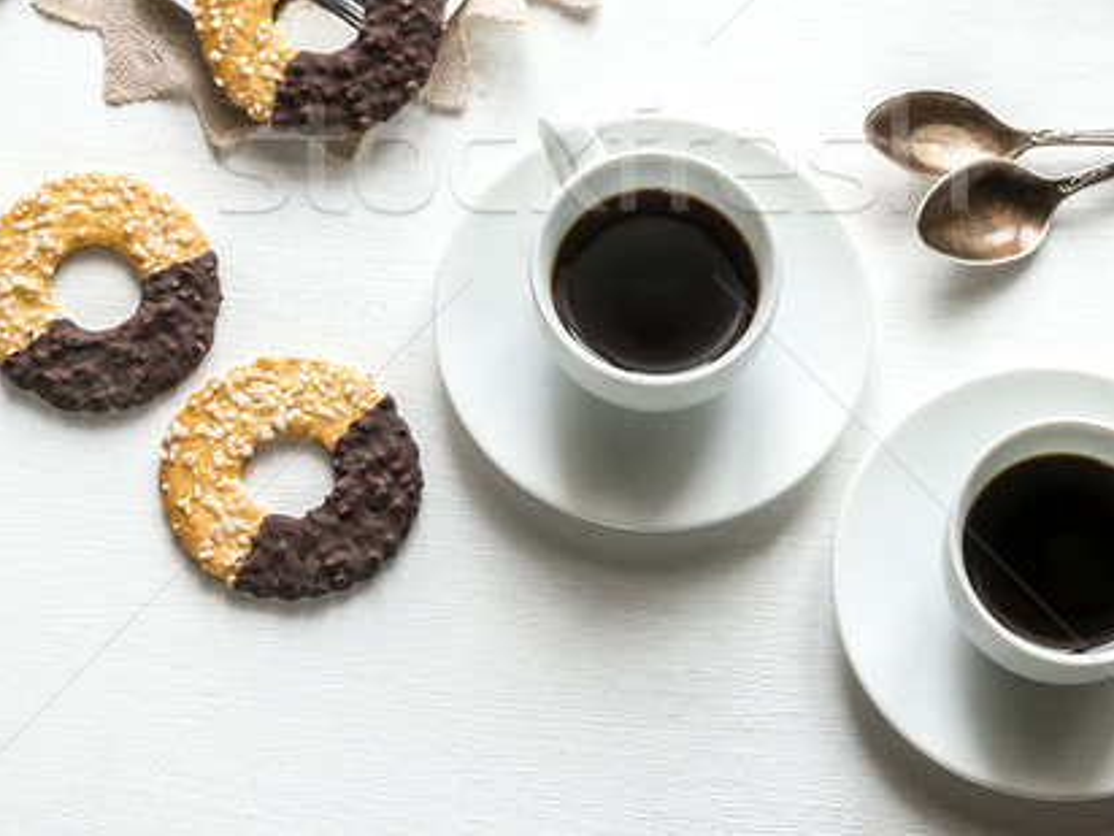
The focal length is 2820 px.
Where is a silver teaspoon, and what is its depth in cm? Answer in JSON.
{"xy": [988, 136], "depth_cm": 78.9}
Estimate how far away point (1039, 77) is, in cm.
79.8
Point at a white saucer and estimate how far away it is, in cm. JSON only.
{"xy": [631, 442], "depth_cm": 75.5}
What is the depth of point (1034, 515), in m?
0.724
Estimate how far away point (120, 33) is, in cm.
80.8
